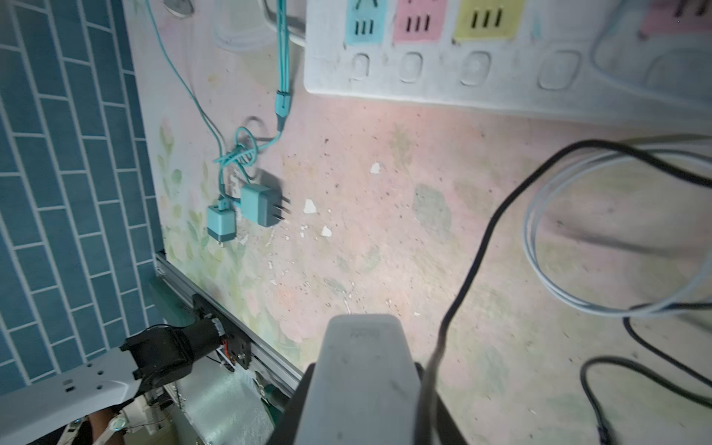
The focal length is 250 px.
Operator: Please tell me the depth of pixel x=652, y=82 as seen from the camera. (in centimetres) Answer in a sentence.
Robot: The distance from the camera to pixel x=652, y=82 is 11.2 centimetres.
Operator: Please tell me the depth of pixel x=151, y=297 as seen from the camera. (in centimetres) Answer in a sentence.
Robot: The distance from the camera to pixel x=151, y=297 is 66.7 centimetres.
Operator: Please tell me the depth of pixel x=649, y=27 as seen from the camera. (in centimetres) Answer in a sentence.
Robot: The distance from the camera to pixel x=649, y=27 is 10.9 centimetres.
Operator: Please tell me the depth of pixel x=605, y=29 as seen from the camera. (in centimetres) Answer in a sentence.
Robot: The distance from the camera to pixel x=605, y=29 is 11.6 centimetres.
Operator: Please tell me the depth of pixel x=547, y=60 as seen from the camera. (in centimetres) Answer in a sentence.
Robot: The distance from the camera to pixel x=547, y=60 is 13.0 centimetres.
Operator: Please tell me the depth of pixel x=581, y=263 as seen from the camera. (in centimetres) Answer in a sentence.
Robot: The distance from the camera to pixel x=581, y=263 is 16.4 centimetres.
Operator: Where along the depth axis is pixel x=279, y=397, counting from the camera, in centimetres? Answer in a sentence.
Robot: Pixel x=279, y=397 is at a depth of 42.1 centimetres.
Operator: Distance between pixel x=652, y=82 and pixel x=649, y=27 please
(in centimetres) Answer in a sentence.
Robot: The straight-line distance between pixel x=652, y=82 and pixel x=649, y=27 is 2.1 centimetres.
